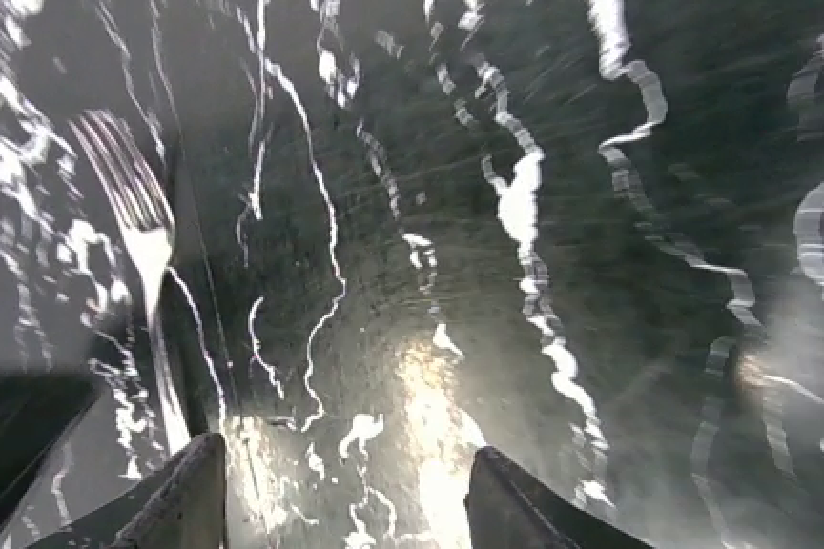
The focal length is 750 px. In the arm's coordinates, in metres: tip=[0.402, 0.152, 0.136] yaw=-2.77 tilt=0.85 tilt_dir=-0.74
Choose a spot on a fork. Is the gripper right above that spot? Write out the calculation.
Fork: at (134, 191)
Going straight down, the gripper lands at: (501, 379)
Gap right in the image ≈ -0.154 m
Gap up in the image ≈ 0.071 m
Image right, in the arm's axes = (cos(yaw), sin(yaw)) = (cos(-2.77), sin(-2.77)) = (-0.932, -0.363)
Image up, in the arm's axes = (-sin(yaw), cos(yaw)) = (0.363, -0.932)
Move = gap right · image right + gap up · image up = -0.154 · (-0.932, -0.363) + 0.071 · (0.363, -0.932) = (0.169, -0.010) m
Goal = tip + move = (0.402, 0.152) + (0.169, -0.010) = (0.571, 0.142) m
Distance to move = √(0.169² + (-0.010)²) = 0.169 m
Lined up (within 0.02 m)? 0.169 ≥ 0.02, so no
